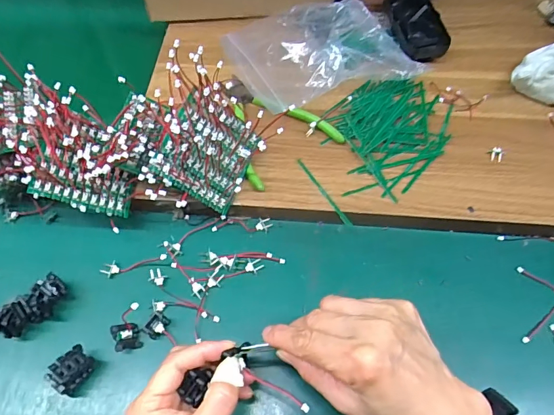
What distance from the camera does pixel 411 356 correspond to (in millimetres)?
257

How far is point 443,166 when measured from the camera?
1.370 feet

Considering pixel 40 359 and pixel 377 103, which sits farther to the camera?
pixel 377 103

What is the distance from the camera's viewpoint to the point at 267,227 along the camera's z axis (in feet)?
1.337

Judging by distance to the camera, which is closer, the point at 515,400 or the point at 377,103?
the point at 515,400

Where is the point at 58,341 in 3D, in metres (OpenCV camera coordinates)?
(-0.188, 0.116, 0.360)

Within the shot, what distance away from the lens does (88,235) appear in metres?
0.410

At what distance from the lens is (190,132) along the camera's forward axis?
1.205ft

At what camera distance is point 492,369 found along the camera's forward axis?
35.6 centimetres

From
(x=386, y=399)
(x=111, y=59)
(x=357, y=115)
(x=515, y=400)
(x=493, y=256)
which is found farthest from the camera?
(x=111, y=59)

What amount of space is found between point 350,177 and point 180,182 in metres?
0.161

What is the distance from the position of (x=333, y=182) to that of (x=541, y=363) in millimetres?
233

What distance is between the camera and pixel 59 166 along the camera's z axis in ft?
1.177

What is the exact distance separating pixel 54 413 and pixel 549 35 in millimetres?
657

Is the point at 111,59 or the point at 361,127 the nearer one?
the point at 361,127

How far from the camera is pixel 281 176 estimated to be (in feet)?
1.340

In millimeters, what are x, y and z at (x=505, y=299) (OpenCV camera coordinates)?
(205, 82, 378)

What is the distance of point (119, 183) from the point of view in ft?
1.246

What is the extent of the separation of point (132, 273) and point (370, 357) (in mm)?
239

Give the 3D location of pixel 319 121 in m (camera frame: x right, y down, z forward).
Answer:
(0.043, -0.088, 0.429)

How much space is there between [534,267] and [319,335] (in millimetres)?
249

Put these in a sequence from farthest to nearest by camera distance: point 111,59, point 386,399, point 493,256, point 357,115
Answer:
point 111,59, point 357,115, point 493,256, point 386,399

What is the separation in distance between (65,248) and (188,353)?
18.9 cm
